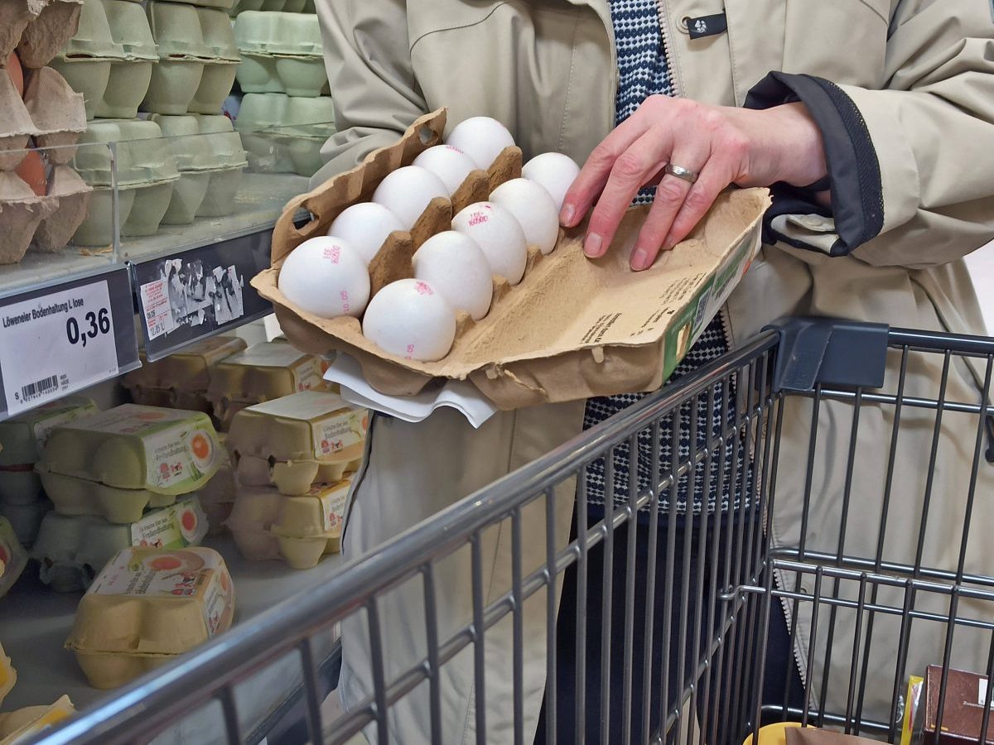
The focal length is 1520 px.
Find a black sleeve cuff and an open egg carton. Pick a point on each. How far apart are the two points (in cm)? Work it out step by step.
Black sleeve cuff: at (838, 153), depth ≈ 77.5 cm
Open egg carton: at (538, 312), depth ≈ 81.8 cm
Offset across the image ≈ 17.1 cm
Depth offset = 81.8 - 77.5 = 4.3 cm
Distance = sqrt(offset across the image^2 + depth offset^2) = sqrt(17.1^2 + 4.3^2) = 17.6 cm
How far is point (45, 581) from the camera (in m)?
1.23
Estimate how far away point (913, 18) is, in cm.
84.1
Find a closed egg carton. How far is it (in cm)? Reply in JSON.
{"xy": [137, 449], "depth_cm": 121.4}
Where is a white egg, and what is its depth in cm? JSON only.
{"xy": [411, 321], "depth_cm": 73.4}
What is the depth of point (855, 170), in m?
0.77
